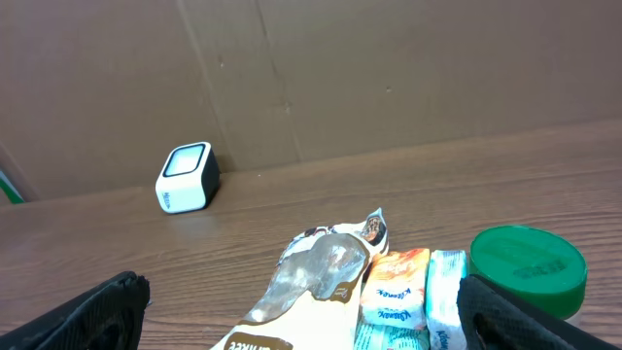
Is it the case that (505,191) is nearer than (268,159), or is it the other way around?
(505,191)

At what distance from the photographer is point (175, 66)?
2.020ft

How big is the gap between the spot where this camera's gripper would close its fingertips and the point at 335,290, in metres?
0.18

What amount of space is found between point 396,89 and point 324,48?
0.15 meters

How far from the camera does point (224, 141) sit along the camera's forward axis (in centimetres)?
67.2

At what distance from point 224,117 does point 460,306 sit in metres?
0.61

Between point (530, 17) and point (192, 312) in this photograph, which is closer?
point (192, 312)

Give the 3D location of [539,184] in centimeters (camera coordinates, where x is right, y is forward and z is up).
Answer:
(30.5, 41.1, -1.4)

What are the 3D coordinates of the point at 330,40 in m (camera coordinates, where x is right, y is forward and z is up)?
(0.039, 0.546, 0.231)

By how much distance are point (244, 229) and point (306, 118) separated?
25.6 centimetres

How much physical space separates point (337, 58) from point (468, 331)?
1.741ft

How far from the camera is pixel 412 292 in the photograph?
0.24 meters

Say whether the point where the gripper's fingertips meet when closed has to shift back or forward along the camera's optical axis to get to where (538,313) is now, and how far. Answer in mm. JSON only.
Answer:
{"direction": "back", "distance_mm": 26}

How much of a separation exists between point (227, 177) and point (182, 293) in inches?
12.93

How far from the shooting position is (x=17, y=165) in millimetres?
814

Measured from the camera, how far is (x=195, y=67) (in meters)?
0.61

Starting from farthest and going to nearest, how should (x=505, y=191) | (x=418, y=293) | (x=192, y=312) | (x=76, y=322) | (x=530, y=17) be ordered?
(x=530, y=17), (x=505, y=191), (x=192, y=312), (x=418, y=293), (x=76, y=322)

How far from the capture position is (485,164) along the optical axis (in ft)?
1.59

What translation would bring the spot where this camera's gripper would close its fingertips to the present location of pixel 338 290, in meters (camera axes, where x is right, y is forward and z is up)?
(0.026, 0.170, -0.063)

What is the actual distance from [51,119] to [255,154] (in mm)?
499

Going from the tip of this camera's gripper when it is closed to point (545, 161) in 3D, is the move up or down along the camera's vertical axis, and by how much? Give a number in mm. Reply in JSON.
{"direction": "up", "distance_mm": 52}

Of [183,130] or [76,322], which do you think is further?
[183,130]

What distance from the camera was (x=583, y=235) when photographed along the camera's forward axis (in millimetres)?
320

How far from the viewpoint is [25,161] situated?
80.4cm

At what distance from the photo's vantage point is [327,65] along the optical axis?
567 millimetres

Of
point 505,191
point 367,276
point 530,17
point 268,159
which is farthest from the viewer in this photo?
point 268,159

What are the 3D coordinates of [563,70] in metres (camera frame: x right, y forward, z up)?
(0.414, 0.507, 0.167)
